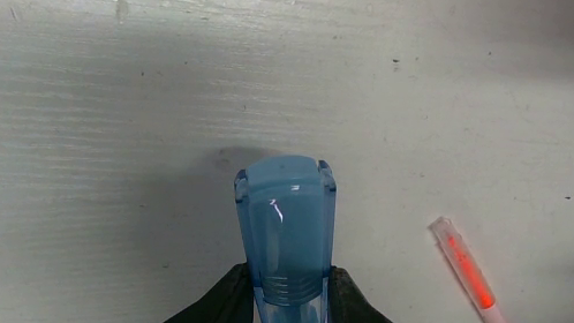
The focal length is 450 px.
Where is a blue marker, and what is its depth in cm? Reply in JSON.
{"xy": [286, 193], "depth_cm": 11.4}
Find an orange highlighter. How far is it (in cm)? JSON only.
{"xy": [452, 245], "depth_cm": 19.6}
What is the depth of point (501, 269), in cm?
21.6
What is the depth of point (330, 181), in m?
0.120
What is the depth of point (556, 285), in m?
0.232
